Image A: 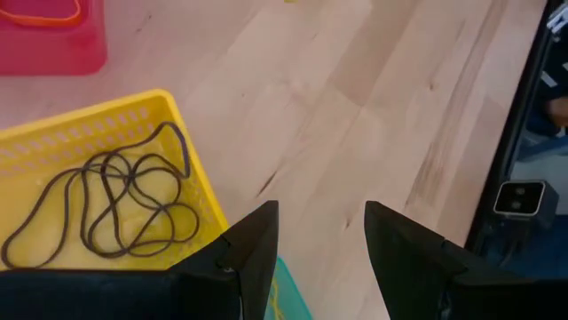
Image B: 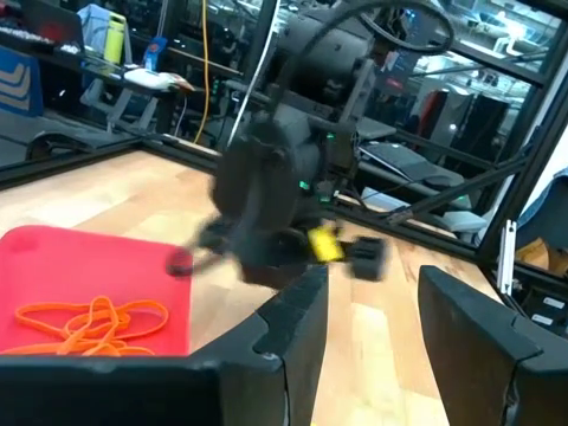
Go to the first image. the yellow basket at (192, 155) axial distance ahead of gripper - 7.9 cm
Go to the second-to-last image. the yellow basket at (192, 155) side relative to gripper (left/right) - left
